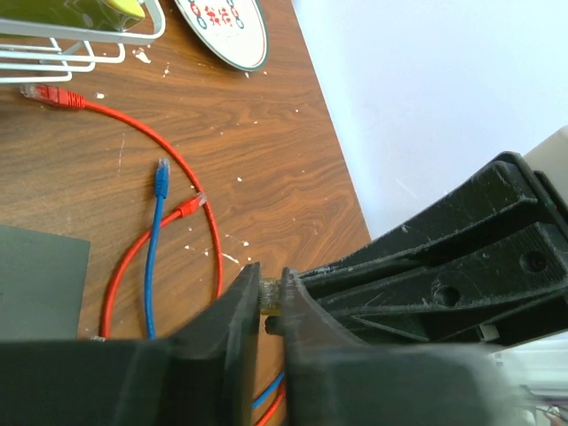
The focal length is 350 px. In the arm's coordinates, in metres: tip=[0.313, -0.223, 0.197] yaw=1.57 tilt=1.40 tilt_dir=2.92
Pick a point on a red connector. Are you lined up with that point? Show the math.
Red connector: at (58, 97)
Spot straight below the gripper: (73, 317)
Gap right in the image: about -0.060 m
Gap up in the image: about 0.157 m
Image right, in the arm's axes = (cos(yaw), sin(yaw)) = (cos(1.57), sin(1.57)) = (0.001, 1.000)
Image up, in the arm's axes = (-sin(yaw), cos(yaw)) = (-1.000, 0.001)
Move = gap right * image right + gap up * image up = -0.060 * (0.001, 1.000) + 0.157 * (-1.000, 0.001) = (-0.157, -0.060) m
Target = tip + move = (0.313, -0.223) + (-0.157, -0.060) = (0.156, -0.283) m
Length of the move = sqrt((-0.157)^2 + (-0.060)^2) = 0.168 m
Lined up (within 0.02 m)? 0.168 >= 0.02, so no
